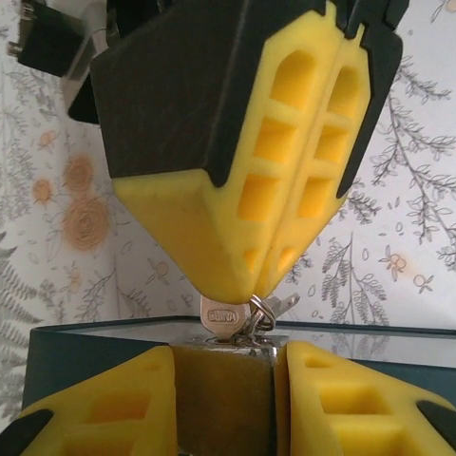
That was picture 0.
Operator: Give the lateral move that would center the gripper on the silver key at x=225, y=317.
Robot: Left 2 millimetres.
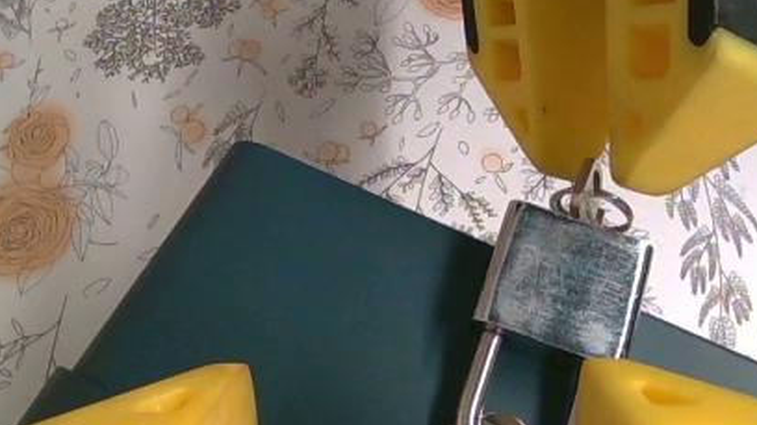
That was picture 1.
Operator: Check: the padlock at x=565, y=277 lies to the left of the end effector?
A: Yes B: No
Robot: B
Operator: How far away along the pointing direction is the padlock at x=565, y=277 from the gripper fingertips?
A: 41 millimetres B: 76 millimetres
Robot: A
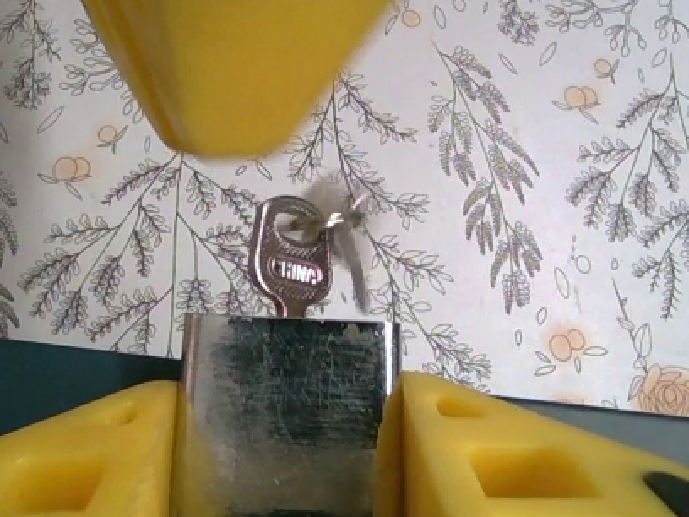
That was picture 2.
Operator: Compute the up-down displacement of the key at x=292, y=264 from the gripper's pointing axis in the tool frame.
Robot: Up 16 millimetres.
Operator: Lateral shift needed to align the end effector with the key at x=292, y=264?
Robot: Right 1 millimetre.
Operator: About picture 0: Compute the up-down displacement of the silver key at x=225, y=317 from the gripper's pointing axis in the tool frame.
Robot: Up 14 millimetres.
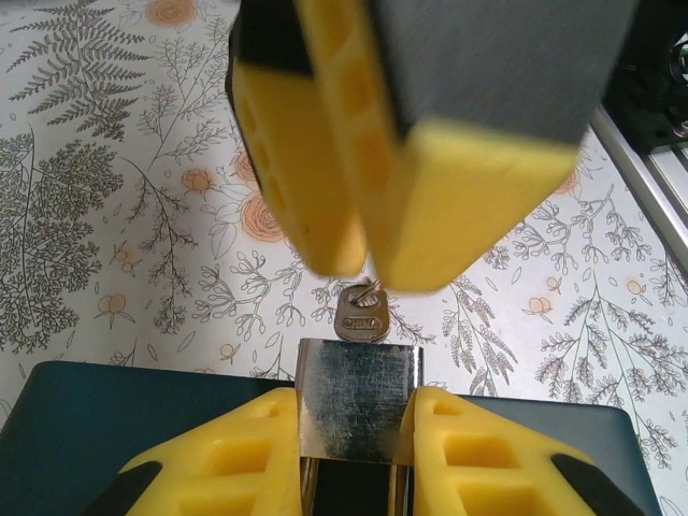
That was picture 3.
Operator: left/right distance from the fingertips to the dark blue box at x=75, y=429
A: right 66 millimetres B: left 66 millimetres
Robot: B
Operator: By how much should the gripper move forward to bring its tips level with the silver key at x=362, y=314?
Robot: 18 millimetres.
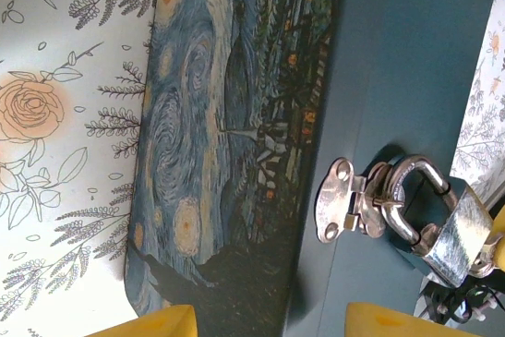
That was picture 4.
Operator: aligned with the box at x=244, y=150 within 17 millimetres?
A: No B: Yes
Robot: A
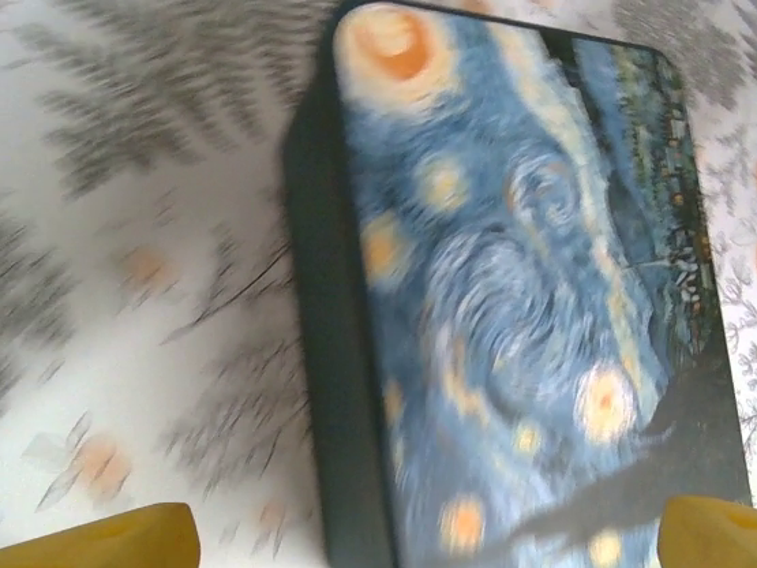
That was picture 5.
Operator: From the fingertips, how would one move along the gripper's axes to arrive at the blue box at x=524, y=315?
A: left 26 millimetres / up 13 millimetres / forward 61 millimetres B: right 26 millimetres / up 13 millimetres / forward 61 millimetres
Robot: B
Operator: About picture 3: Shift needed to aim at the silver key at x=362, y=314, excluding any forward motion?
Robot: Right 2 millimetres / up 14 millimetres.
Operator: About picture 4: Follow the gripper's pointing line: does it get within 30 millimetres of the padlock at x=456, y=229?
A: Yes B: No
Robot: B
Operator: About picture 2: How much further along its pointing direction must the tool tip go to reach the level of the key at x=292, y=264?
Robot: 12 millimetres.
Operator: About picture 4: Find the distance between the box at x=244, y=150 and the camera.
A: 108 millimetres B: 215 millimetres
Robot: A
